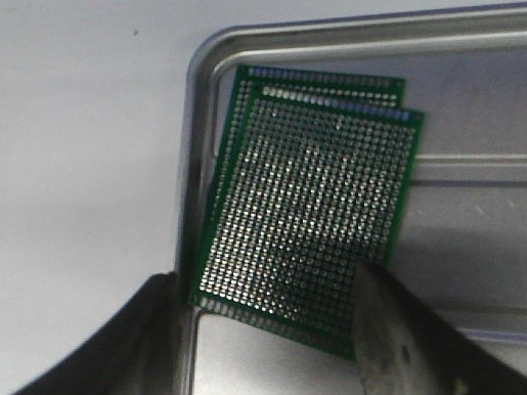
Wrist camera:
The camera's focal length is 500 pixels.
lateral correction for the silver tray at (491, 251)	Right
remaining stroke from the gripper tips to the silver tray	3.7 cm
